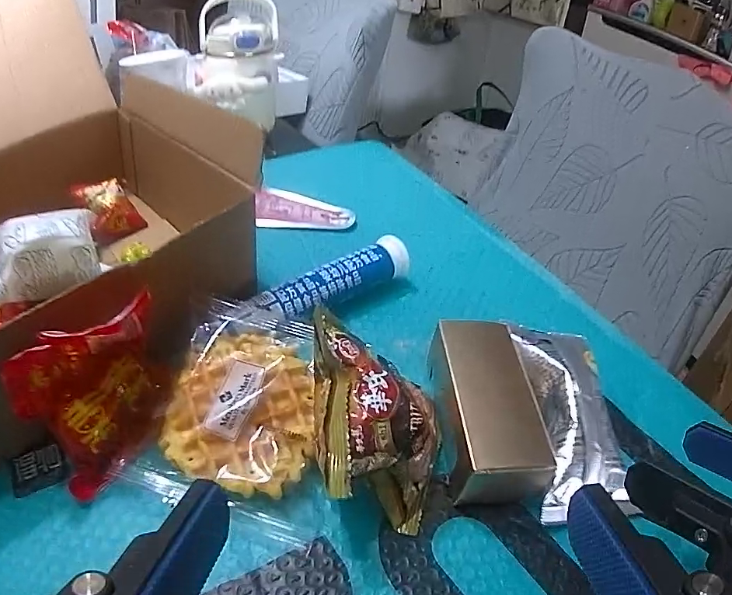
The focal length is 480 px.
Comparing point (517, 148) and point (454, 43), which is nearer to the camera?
point (517, 148)

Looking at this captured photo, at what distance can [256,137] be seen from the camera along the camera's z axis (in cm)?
25.9

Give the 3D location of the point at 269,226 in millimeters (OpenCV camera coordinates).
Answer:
(-80, -60, 390)

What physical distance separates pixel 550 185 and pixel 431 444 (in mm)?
526

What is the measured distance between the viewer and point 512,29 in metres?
1.96

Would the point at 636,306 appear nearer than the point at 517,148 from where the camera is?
Yes

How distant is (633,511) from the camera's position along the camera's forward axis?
7.98 inches

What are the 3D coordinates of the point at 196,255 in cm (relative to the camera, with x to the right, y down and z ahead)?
(-9.1, -2.4, 24.5)

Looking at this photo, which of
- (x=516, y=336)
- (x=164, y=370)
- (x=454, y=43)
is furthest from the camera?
(x=454, y=43)

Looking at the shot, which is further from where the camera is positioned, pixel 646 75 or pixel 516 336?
pixel 646 75

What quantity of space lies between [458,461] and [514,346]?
8.0 centimetres

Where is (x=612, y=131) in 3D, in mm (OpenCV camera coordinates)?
(328, -235, 559)

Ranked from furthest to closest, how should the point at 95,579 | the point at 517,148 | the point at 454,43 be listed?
1. the point at 454,43
2. the point at 517,148
3. the point at 95,579

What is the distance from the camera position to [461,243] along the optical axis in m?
0.39

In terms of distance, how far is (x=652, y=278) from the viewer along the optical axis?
52.4 cm

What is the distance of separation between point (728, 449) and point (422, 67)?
2172 millimetres

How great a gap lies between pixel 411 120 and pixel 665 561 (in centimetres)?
226.7

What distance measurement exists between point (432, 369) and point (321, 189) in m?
0.23

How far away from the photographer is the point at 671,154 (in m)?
0.51

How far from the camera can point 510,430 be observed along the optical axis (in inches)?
8.38

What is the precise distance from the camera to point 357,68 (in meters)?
0.59

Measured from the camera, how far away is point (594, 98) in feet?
1.88

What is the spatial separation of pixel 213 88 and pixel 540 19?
7.367ft
